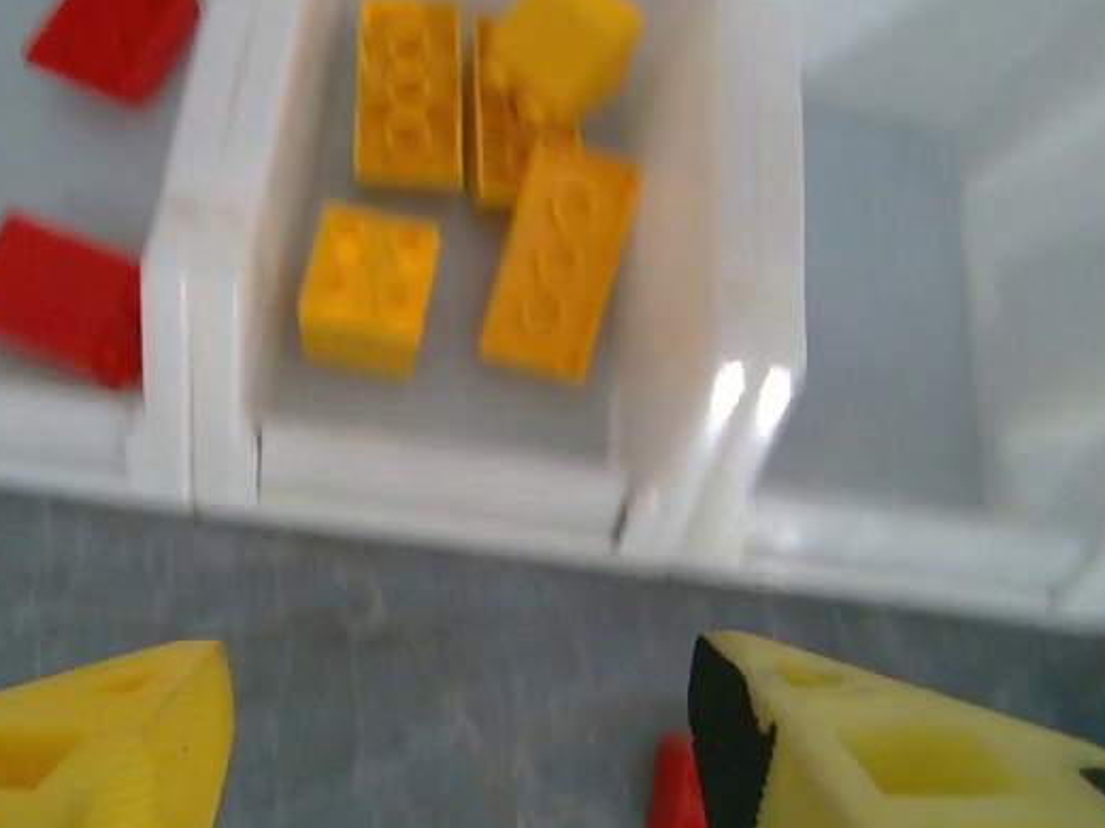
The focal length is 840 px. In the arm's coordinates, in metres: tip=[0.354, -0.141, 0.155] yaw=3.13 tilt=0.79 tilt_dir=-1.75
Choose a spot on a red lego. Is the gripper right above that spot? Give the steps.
Red lego: at (678, 809)
Where the gripper would land: (373, 664)
Gap right in the image: about 0.077 m
Gap up in the image: about -0.036 m
Image right, in the arm's axes = (cos(yaw), sin(yaw)) = (cos(3.13), sin(3.13)) = (-1.000, 0.012)
Image up, in the arm's axes = (-sin(yaw), cos(yaw)) = (-0.012, -1.000)
Move = gap right * image right + gap up * image up = 0.077 * (-1.000, 0.012) + (-0.036) * (-0.012, -1.000) = (-0.077, 0.037) m
Target = tip + move = (0.354, -0.141) + (-0.077, 0.037) = (0.277, -0.104) m
Distance to move = sqrt((-0.077)^2 + 0.037^2) = 0.085 m
Lined up (within 0.02 m)? 0.085 >= 0.02, so no
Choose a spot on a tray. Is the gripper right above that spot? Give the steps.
Tray: at (429, 475)
Where the gripper would land: (373, 664)
Gap right in the image: about 0.010 m
Gap up in the image: about 0.044 m
Image right, in the arm's axes = (cos(yaw), sin(yaw)) = (cos(3.13), sin(3.13)) = (-1.000, 0.012)
Image up, in the arm's axes = (-sin(yaw), cos(yaw)) = (-0.012, -1.000)
Move = gap right * image right + gap up * image up = 0.010 * (-1.000, 0.012) + 0.044 * (-0.012, -1.000) = (-0.011, -0.044) m
Target = tip + move = (0.354, -0.141) + (-0.011, -0.044) = (0.343, -0.185) m
Distance to move = sqrt((-0.011)^2 + (-0.044)^2) = 0.045 m
Lined up (within 0.02 m)? 0.045 >= 0.02, so no
